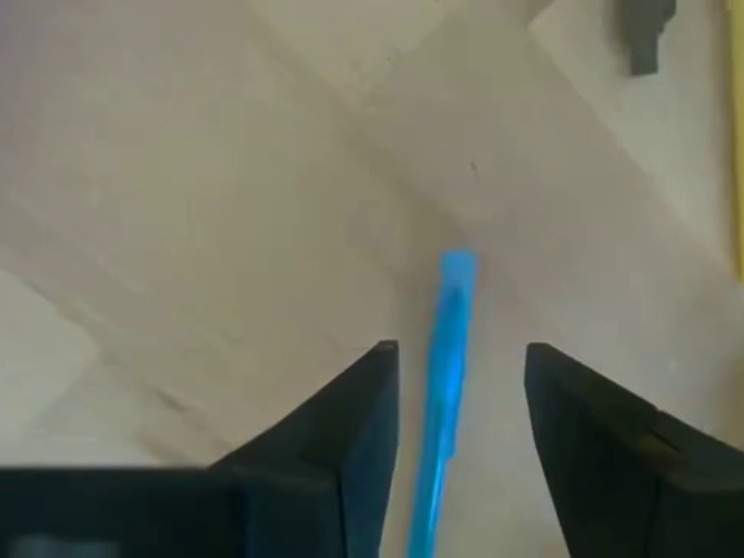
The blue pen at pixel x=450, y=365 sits 0.034 m from the gripper's fingertips.
